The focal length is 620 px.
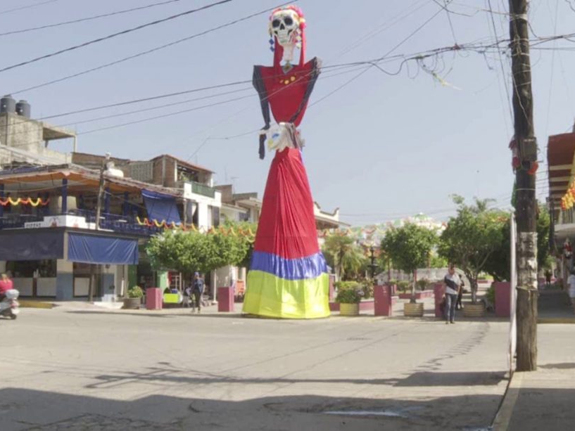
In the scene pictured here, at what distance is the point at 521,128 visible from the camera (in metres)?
9.18

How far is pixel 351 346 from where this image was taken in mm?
13888

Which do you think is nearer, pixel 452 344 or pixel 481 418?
pixel 481 418

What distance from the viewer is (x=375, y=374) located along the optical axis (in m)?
9.93

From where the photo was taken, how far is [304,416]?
691 cm

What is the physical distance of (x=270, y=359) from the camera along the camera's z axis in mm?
11988

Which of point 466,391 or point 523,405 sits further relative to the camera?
point 466,391

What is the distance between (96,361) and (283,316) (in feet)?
38.6

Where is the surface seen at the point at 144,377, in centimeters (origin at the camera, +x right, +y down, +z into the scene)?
(-225, 256, 973)

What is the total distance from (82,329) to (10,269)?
2130 cm

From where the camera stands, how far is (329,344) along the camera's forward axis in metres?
14.6

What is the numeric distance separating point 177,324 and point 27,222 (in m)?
17.0

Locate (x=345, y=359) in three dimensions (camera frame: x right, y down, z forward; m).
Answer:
(1.10, 2.74, 11.82)

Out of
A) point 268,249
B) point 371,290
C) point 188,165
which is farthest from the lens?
point 188,165

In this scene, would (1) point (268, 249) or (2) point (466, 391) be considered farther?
(1) point (268, 249)

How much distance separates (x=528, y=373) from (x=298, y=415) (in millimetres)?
3614

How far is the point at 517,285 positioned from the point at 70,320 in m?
17.7

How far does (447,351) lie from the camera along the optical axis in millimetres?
12639

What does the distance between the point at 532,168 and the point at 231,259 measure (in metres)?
23.5

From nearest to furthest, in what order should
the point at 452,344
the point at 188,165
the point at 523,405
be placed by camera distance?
1. the point at 523,405
2. the point at 452,344
3. the point at 188,165

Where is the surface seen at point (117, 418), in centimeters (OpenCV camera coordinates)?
(-188, 225, 683)

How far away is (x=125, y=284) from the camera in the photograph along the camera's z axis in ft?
128

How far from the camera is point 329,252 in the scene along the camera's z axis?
51008mm
